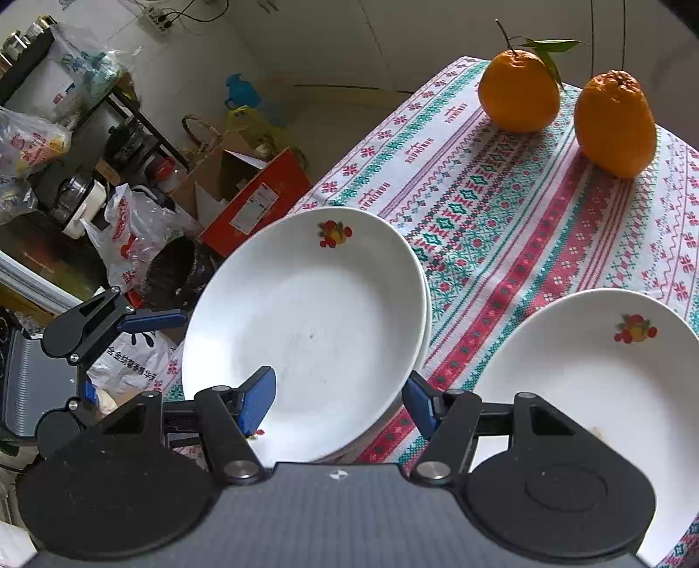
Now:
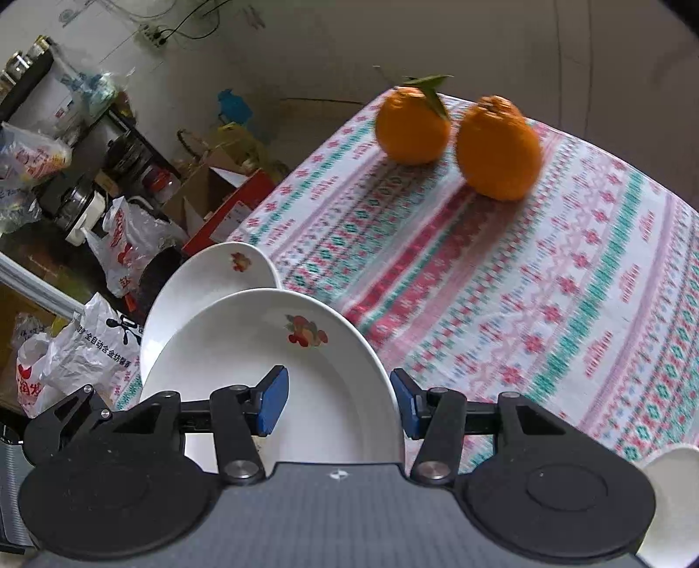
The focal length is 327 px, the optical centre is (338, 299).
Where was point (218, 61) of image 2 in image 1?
[225, 47]
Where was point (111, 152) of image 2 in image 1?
[112, 139]
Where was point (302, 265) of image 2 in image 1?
[417, 236]
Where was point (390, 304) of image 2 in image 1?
[541, 281]
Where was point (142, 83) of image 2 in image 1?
[147, 65]
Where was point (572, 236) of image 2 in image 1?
[679, 216]
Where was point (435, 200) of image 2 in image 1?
[555, 171]
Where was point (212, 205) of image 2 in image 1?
[225, 192]
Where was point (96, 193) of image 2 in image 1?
[96, 182]
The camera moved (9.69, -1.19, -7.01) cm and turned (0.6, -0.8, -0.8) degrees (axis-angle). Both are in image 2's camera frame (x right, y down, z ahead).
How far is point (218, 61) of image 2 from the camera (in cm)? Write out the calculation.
Match in image 1: (225, 47)
Lens distortion: too large to triangulate
Depth by eye ≈ 126.7 cm
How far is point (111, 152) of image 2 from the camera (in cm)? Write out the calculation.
Match in image 1: (112, 139)
Lens distortion: too large to triangulate
Depth by eye ≈ 108.7 cm
